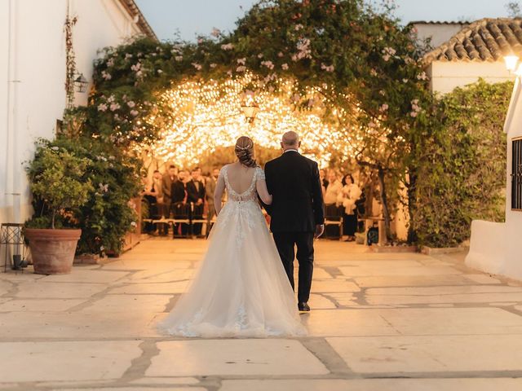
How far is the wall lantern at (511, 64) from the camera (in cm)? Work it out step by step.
Opposite edges: (513, 54), (514, 73)
Physical size ≈ 29.9 cm
Size in pixels = √((514 − 513)² + (73 − 54)²) = 19 px
Focal length ≈ 830 px
Distance from the camera = focal length × physical size / size in pixels = 830 × 29.9 / 19 = 1306.2 cm
